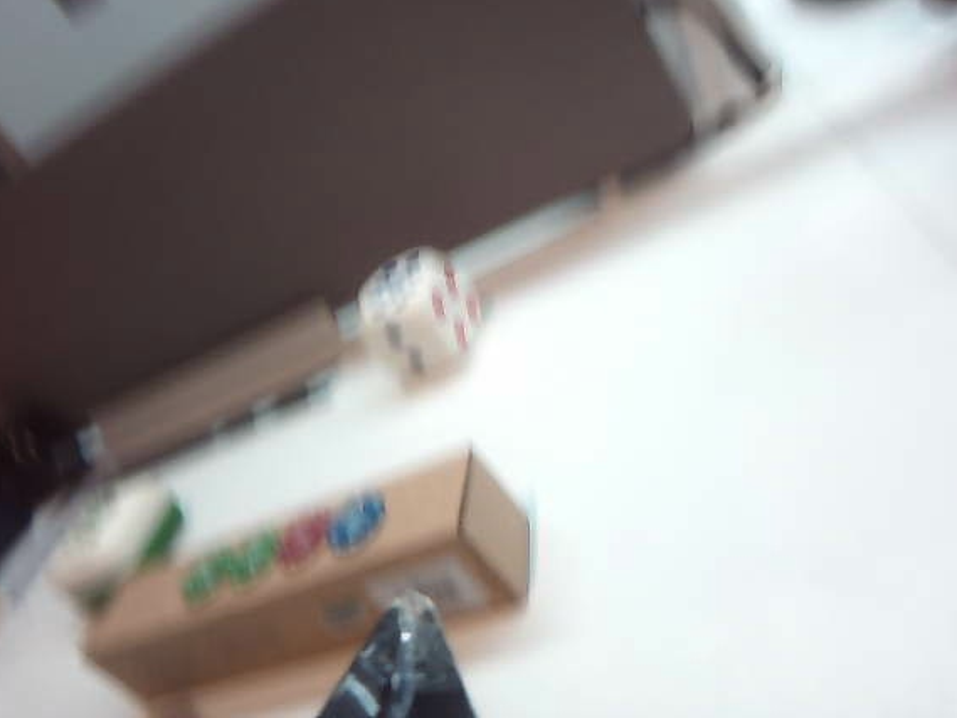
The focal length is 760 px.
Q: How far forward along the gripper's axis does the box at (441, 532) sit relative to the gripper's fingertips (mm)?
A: Roughly 215 millimeters.
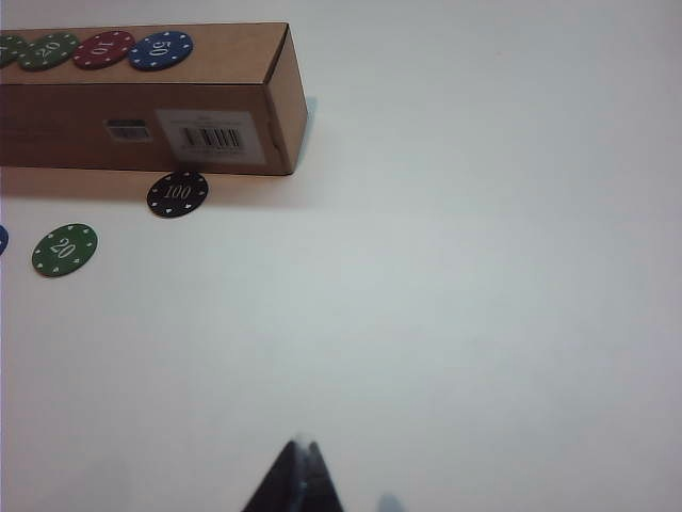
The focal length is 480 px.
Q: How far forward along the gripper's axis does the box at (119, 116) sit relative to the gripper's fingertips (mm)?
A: Roughly 232 millimeters.
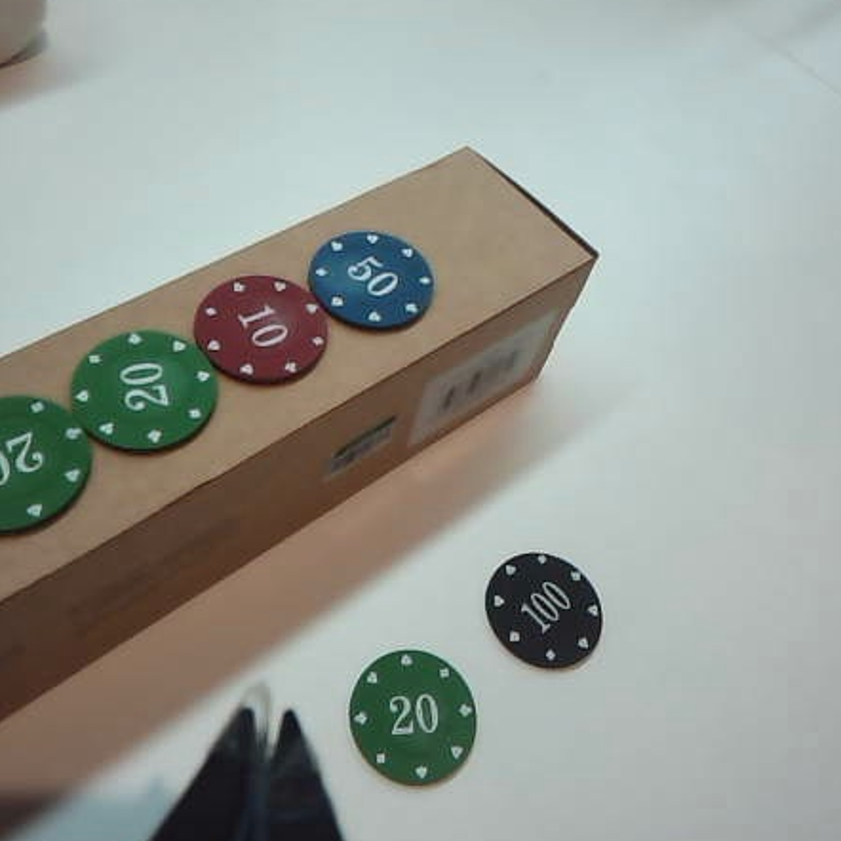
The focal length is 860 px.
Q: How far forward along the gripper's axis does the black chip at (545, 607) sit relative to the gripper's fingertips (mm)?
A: Roughly 154 millimeters.
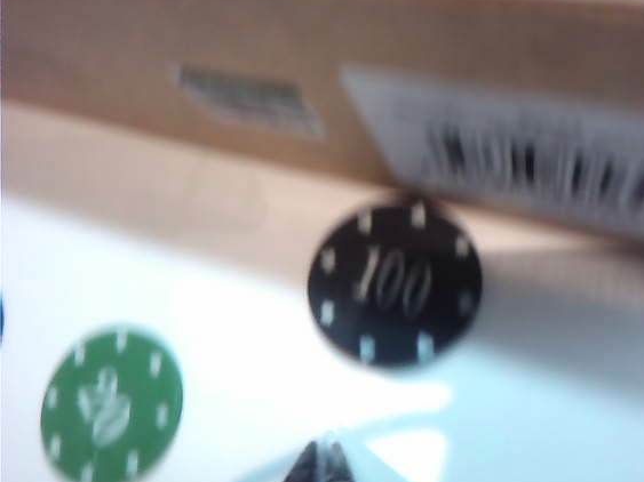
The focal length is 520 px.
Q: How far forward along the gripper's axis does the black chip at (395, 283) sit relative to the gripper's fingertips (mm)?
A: Roughly 29 millimeters.
